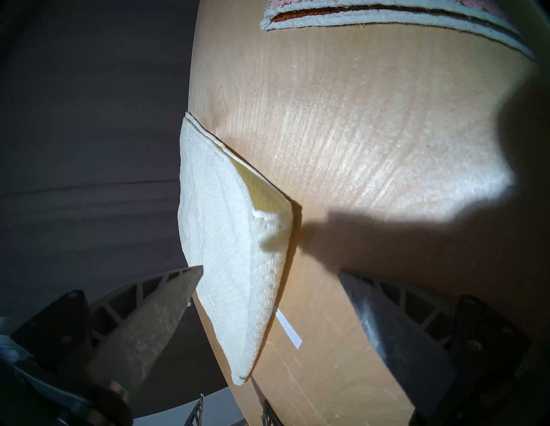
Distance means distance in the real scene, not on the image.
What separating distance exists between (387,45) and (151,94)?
0.907m

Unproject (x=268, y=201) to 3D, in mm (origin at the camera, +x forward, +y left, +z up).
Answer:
(140, 2, 7)

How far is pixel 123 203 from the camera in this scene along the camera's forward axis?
87.0cm

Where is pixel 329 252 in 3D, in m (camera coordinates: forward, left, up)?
(0.124, -0.035, -0.025)

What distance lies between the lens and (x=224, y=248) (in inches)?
9.64

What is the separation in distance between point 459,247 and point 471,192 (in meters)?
0.020

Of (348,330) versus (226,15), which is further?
(226,15)

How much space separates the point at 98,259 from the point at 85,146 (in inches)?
22.08

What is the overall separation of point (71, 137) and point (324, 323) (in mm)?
994

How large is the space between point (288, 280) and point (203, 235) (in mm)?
188

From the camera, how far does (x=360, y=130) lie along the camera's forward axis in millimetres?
97

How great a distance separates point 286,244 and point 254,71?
0.145 m

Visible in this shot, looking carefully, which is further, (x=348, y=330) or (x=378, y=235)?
(x=348, y=330)

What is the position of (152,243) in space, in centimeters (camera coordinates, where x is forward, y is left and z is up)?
(104.1, 62.1, -16.3)

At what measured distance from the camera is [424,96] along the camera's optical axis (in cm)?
7.0

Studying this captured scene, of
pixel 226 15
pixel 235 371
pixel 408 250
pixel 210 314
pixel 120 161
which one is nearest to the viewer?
pixel 408 250

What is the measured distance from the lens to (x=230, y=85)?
0.673 feet

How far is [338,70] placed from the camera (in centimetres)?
10.1

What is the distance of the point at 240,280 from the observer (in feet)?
0.708

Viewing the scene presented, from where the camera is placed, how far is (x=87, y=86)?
0.580 metres

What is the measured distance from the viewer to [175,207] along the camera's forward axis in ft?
3.328

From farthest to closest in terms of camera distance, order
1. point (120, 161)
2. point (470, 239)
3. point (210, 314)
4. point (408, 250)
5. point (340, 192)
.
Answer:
point (120, 161) > point (210, 314) > point (340, 192) > point (408, 250) > point (470, 239)

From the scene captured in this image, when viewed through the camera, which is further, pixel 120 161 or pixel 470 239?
pixel 120 161
